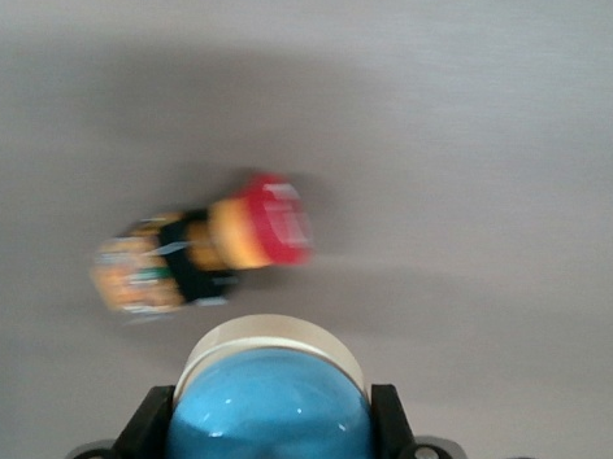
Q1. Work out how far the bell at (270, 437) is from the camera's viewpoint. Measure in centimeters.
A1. 11.8

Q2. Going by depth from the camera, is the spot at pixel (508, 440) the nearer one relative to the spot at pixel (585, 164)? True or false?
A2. False.

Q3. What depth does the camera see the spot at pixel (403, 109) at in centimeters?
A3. 20.1

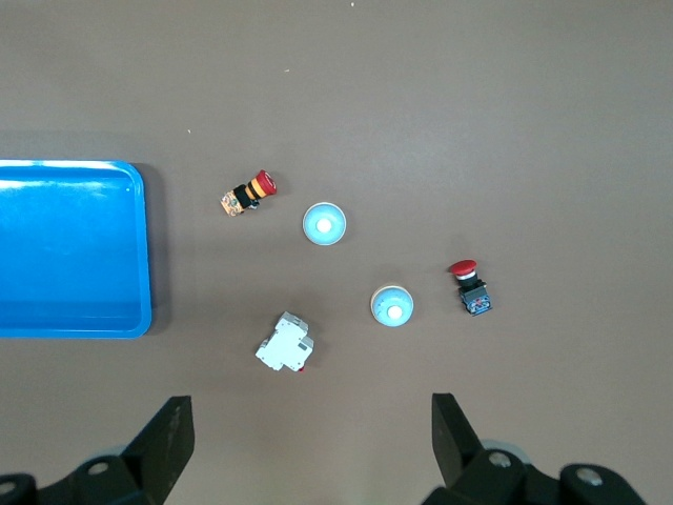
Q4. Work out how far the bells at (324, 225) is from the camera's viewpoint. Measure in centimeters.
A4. 57.5

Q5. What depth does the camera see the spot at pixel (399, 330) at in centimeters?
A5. 63.9

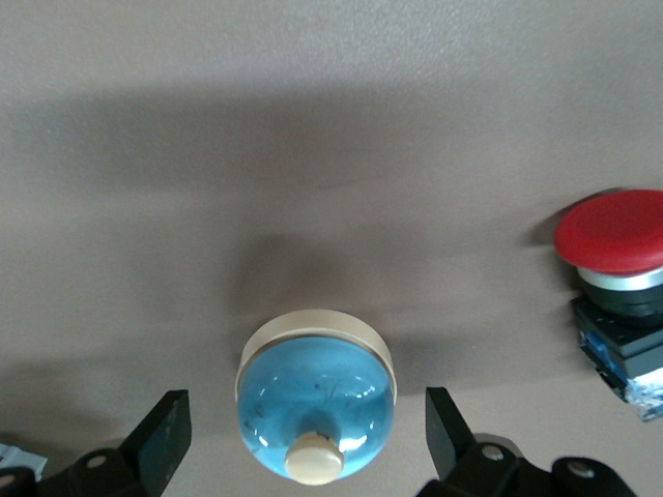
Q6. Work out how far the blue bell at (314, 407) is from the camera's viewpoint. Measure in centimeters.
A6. 13.2

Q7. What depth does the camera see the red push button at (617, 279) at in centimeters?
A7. 11.9

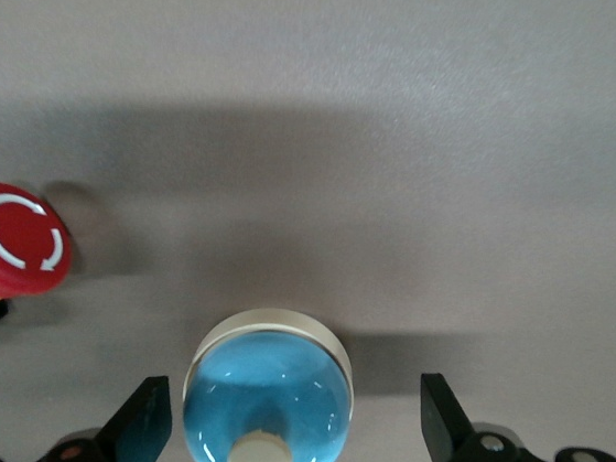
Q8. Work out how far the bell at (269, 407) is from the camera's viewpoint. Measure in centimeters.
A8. 13.5

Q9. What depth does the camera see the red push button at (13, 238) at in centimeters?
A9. 13.4

